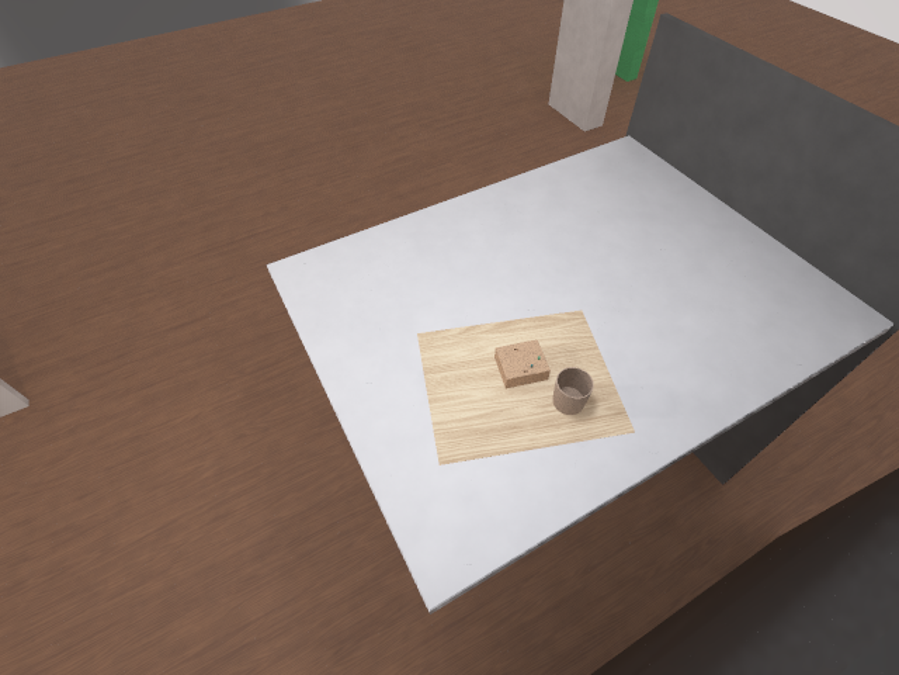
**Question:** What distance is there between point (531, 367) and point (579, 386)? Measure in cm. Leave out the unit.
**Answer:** 9

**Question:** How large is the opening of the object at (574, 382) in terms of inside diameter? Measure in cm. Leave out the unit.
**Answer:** 6

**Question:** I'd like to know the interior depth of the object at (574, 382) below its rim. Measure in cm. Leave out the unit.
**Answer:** 6

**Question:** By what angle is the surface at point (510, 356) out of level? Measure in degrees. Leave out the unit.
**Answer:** 1

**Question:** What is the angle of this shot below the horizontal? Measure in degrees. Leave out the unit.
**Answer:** 53

